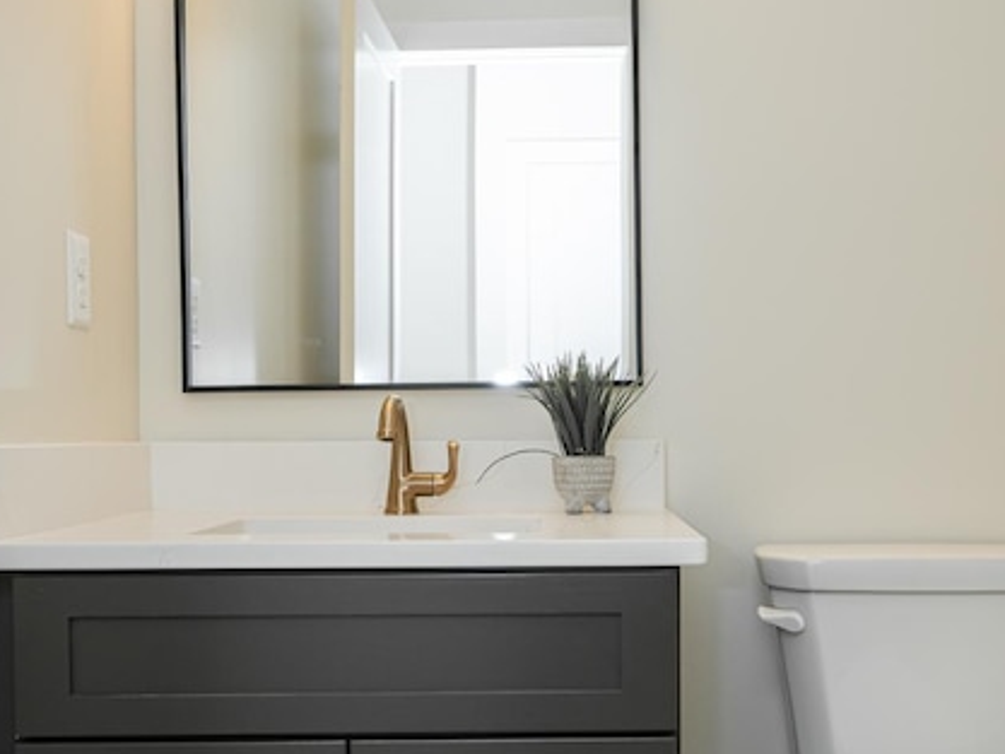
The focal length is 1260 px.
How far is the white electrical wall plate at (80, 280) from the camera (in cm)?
161.7
